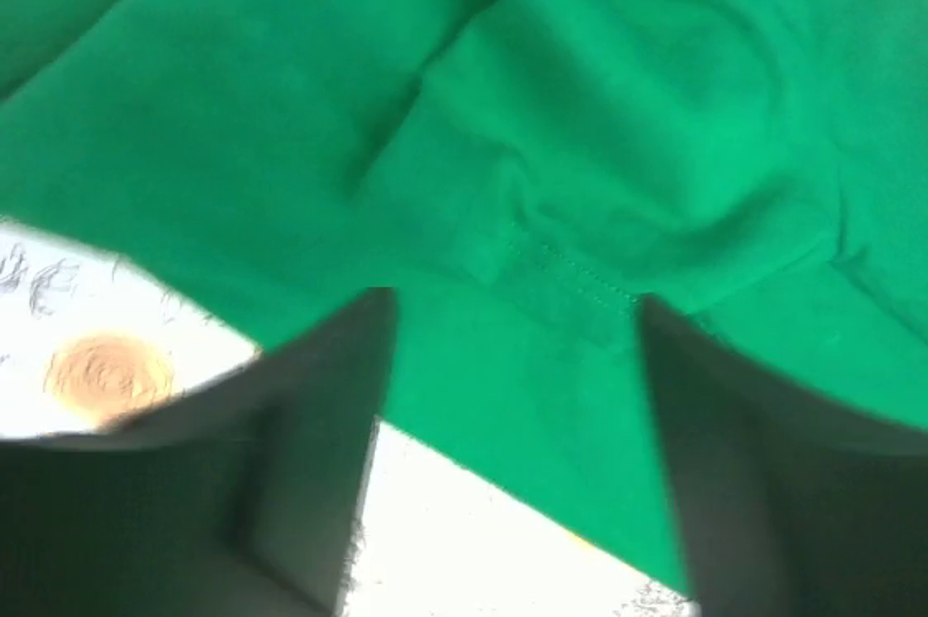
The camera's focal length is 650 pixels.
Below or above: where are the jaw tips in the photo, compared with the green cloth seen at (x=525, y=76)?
Below
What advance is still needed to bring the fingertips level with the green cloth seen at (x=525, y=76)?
7.1 centimetres
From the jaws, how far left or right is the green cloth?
Right by 0.4 centimetres
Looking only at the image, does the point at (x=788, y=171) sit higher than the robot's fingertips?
Yes
